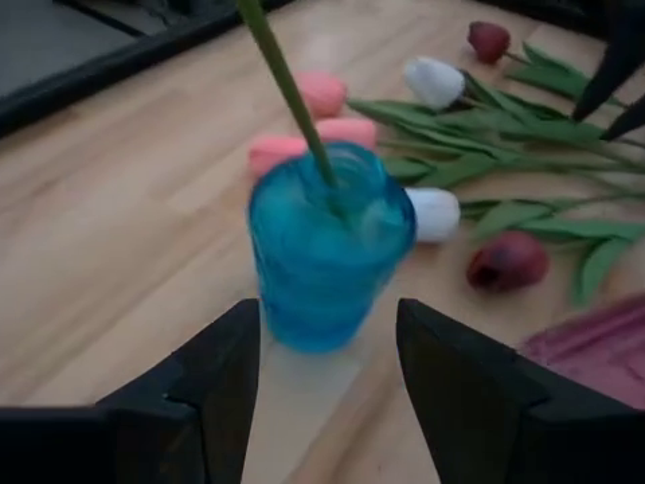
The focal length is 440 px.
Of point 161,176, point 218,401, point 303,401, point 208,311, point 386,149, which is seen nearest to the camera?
point 218,401

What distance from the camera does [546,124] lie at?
0.378 meters

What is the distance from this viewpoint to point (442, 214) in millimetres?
263

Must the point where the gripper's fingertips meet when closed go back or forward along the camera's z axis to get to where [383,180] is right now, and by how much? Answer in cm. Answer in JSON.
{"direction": "forward", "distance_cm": 6.6}

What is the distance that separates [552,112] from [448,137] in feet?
0.403

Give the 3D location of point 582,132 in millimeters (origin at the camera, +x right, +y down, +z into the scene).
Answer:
(219, -93, 382)

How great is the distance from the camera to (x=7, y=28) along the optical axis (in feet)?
6.591

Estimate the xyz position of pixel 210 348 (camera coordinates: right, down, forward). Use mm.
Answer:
(-20, 19, 75)

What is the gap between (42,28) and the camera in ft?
6.730

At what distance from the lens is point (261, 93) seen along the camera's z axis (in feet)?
1.230

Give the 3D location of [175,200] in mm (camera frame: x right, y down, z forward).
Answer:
(-96, -27, 278)

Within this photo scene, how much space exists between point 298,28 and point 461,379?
0.470 meters

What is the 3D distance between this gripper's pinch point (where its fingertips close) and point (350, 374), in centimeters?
11.6

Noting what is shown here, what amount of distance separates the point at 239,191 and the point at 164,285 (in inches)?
3.41

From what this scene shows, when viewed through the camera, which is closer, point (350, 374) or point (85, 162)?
point (350, 374)

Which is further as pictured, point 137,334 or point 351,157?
point 137,334

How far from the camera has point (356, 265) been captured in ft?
0.543

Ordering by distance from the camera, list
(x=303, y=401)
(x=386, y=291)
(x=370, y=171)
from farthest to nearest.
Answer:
(x=386, y=291)
(x=303, y=401)
(x=370, y=171)

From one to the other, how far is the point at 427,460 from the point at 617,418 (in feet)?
0.553

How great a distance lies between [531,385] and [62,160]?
1.044ft

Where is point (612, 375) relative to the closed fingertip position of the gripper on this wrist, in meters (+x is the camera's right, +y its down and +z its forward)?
(0.095, 0.025, 0.042)

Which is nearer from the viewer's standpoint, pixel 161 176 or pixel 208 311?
pixel 208 311

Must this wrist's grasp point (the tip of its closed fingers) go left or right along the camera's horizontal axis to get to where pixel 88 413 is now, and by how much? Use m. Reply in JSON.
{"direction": "left", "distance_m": 0.021}

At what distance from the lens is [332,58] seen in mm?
432

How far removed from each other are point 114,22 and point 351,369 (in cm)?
255.3

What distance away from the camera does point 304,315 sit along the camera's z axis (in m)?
0.190

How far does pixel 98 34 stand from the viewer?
2084 mm
